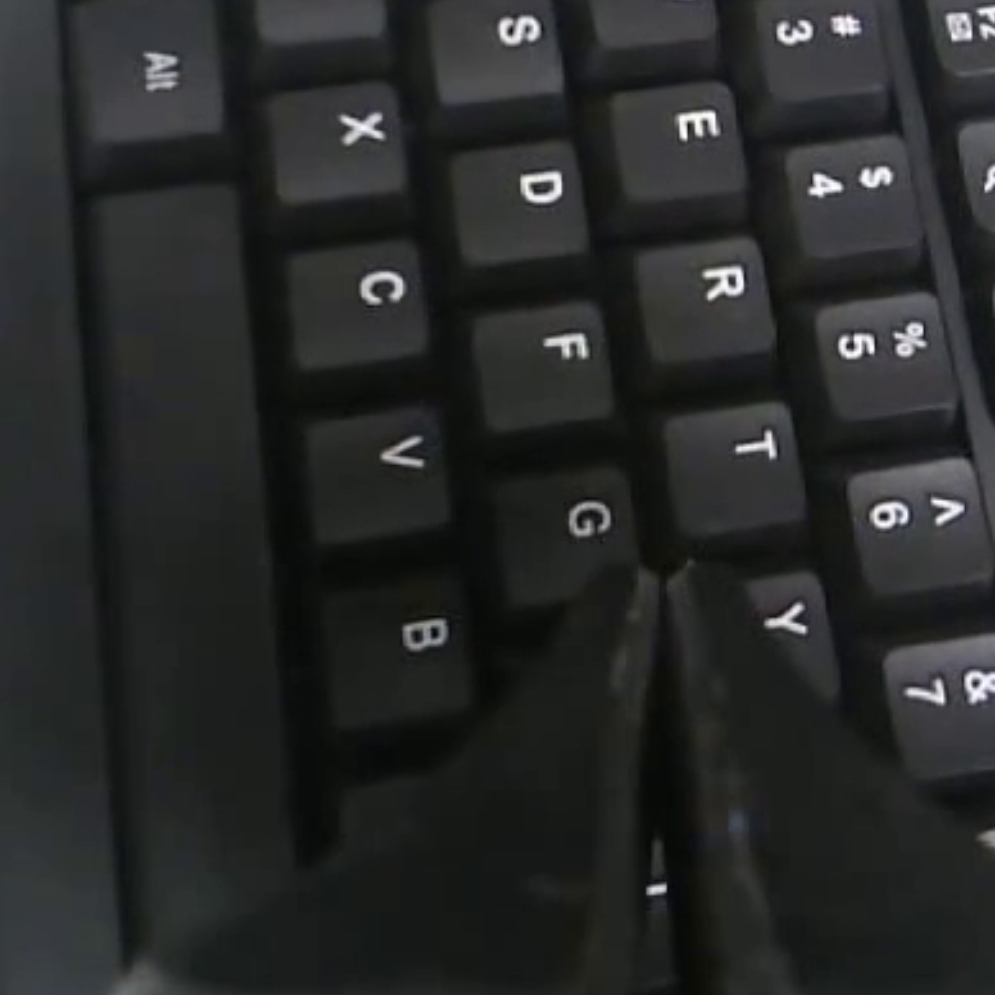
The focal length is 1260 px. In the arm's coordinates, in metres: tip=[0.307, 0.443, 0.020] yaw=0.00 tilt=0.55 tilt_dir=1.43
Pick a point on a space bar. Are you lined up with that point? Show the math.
Space bar: pixel (203, 824)
Going straight down, the gripper lands at: (647, 713)
Error right in the picture ≈ -0.044 m
Error up in the picture ≈ -0.010 m
Picture right, in the arm's axes = (cos(yaw), sin(yaw)) = (cos(0.00), sin(0.00)) = (1.000, 0.000)
Picture up, in the arm's axes = (-sin(yaw), cos(yaw)) = (0.000, 1.000)
Move = error right · picture right + error up · picture up = -0.044 · (1.000, 0.000) + (-0.010) · (0.000, 1.000) = (-0.044, -0.010) m
Goal = tip + move = (0.307, 0.443) + (-0.044, -0.010) = (0.263, 0.433) m
Distance to move = √((-0.044)² + (-0.010)²) = 0.045 m
Lined up (within 0.02 m)? 0.045 ≥ 0.02, so no
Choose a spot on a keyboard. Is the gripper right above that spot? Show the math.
Keyboard: pixel (460, 209)
Going straight down, the gripper lands at: (647, 713)
Error right in the picture ≈ -0.022 m
Error up in the picture ≈ 0.055 m
Picture right, in the arm's axes = (cos(yaw), sin(yaw)) = (cos(0.00), sin(0.00)) = (1.000, 0.000)
Picture up, in the arm's axes = (-sin(yaw), cos(yaw)) = (0.000, 1.000)
Move = error right · picture right + error up · picture up = -0.022 · (1.000, 0.000) + 0.055 · (0.000, 1.000) = (-0.022, 0.055) m
Goal = tip + move = (0.307, 0.443) + (-0.022, 0.055) = (0.285, 0.498) m
Distance to move = √((-0.022)² + 0.055²) = 0.059 m
Lined up (within 0.02 m)? 0.059 ≥ 0.02, so no
